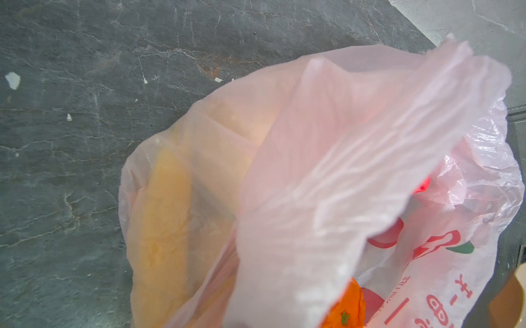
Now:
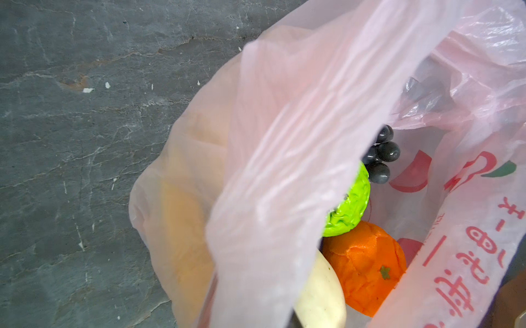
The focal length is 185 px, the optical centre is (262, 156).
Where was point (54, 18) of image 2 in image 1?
[205, 10]
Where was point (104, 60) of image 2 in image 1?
[234, 59]
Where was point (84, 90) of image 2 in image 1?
[215, 79]
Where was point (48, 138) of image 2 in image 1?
[181, 110]
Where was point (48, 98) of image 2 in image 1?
[188, 76]
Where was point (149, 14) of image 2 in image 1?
[272, 34]
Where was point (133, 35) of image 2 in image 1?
[258, 47]
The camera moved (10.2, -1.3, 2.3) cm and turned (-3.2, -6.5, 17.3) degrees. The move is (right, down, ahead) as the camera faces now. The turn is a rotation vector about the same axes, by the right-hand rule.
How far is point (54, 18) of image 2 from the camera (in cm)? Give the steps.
Same point in image 1: (205, 10)
Lens distortion: small, but non-square pixels can throw off triangulation
Depth by eye ≈ 15.4 cm
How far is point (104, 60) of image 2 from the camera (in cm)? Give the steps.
Same point in image 1: (234, 59)
Lens distortion: small, but non-square pixels can throw off triangulation
Depth by eye ≈ 15.8 cm
